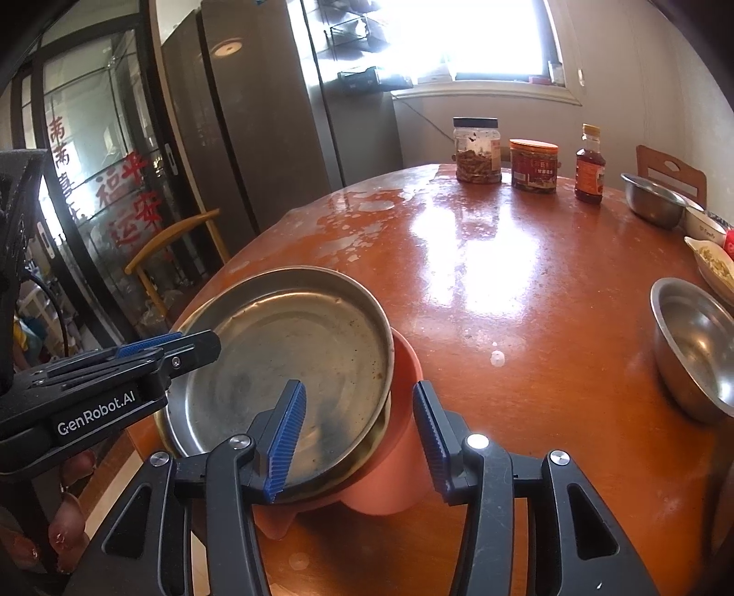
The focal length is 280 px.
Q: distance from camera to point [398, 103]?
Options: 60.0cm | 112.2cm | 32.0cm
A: 112.2cm
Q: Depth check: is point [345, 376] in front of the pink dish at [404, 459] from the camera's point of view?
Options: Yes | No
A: No
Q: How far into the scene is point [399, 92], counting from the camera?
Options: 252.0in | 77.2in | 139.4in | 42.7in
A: 42.7in
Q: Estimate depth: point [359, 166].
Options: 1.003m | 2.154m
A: 1.003m
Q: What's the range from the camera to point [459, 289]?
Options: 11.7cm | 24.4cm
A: 24.4cm
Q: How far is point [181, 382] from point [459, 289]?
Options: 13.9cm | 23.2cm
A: 23.2cm
